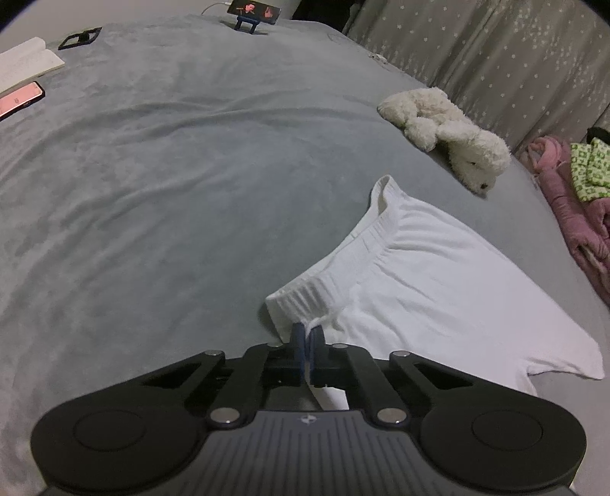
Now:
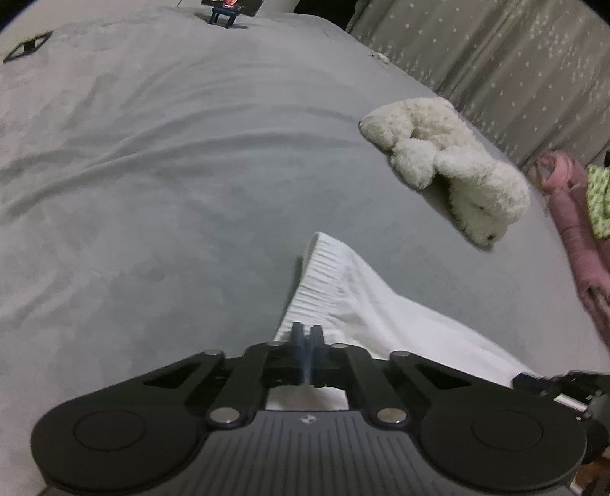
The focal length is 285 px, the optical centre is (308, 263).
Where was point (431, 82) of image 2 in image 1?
[424, 78]
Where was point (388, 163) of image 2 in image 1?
[402, 134]
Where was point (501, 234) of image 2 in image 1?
[492, 184]
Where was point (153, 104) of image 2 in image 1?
[237, 84]
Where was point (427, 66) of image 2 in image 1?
[420, 63]
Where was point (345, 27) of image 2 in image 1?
[342, 30]
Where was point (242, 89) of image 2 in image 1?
[293, 80]
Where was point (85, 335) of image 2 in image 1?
[249, 196]
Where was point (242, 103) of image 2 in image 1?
[299, 89]
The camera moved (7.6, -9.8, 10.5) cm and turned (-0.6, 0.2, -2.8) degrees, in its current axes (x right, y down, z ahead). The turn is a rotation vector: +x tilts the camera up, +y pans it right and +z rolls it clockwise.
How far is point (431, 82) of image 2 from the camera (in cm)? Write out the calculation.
In image 1: (424, 78)
Lens distortion: too large to triangulate
Estimated depth ≈ 173.3 cm
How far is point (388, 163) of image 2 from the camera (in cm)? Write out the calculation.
In image 1: (402, 134)
Lens distortion: too large to triangulate
Estimated depth ≈ 35.3 cm
